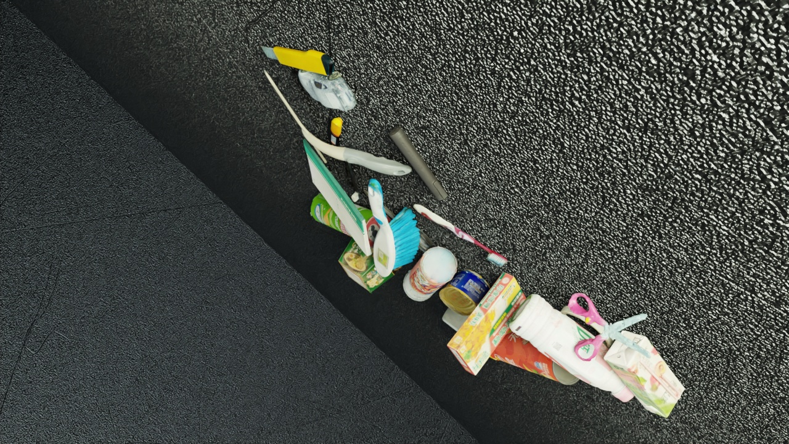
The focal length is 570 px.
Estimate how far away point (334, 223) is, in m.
1.176
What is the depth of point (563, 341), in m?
0.801
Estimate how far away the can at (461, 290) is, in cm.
108.2
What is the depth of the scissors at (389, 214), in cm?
110.1
